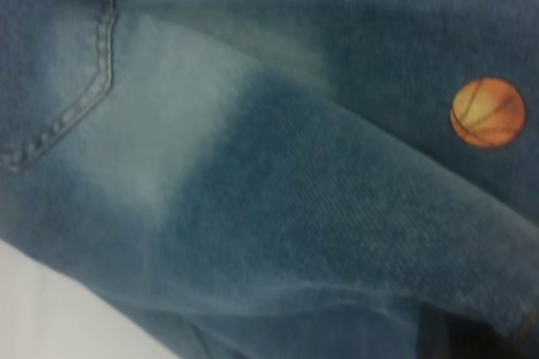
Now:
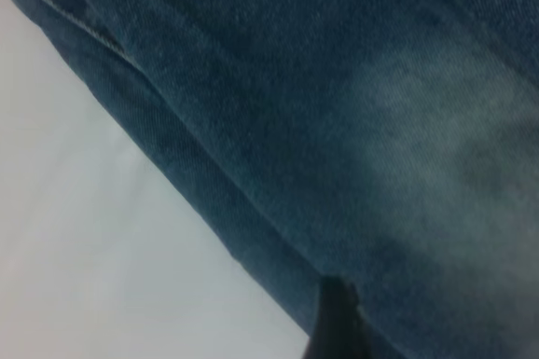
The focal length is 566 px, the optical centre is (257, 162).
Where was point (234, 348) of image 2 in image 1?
[32, 301]
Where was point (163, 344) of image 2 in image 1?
out of view
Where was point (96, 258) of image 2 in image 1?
out of view
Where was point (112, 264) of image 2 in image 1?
out of view
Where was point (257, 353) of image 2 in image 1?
[45, 299]
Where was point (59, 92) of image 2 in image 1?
out of view
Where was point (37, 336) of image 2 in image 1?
out of view
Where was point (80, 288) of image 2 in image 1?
out of view
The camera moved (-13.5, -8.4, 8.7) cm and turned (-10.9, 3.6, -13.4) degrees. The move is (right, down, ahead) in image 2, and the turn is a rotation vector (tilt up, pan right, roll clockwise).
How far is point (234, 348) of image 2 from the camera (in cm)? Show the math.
In image 1: (32, 301)
Lens distortion: small
Without the rotation = (32, 301) rotated by (10.9, -3.6, 13.4) degrees = (-19, 134)
Disparity in x = -19 - 234 = -253 px
Pixels from centre = -19 - 257 = -276 px
Depth = (focal length * move right - pixels from centre * move ahead) / disparity = (566 * (-13.5) - (-276) * 8.7) / (-253) = (-7641 - (-2401.2)) / (-253) = -5239.8 / (-253) = 20.7 cm
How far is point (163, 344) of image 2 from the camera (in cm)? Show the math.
In image 1: out of view, so can't triangulate
Depth ~ 21.7 cm
